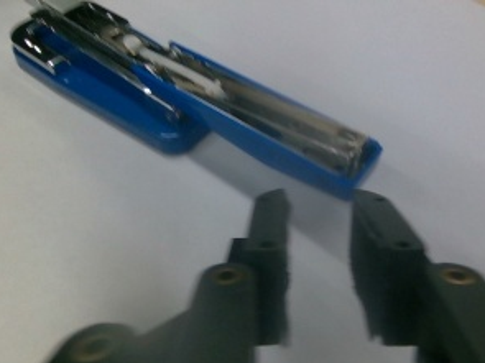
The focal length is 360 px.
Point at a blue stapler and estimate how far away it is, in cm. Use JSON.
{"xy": [150, 86], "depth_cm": 16.3}
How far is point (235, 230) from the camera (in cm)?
15.2
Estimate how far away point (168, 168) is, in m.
0.169
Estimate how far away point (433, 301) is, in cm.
6.6
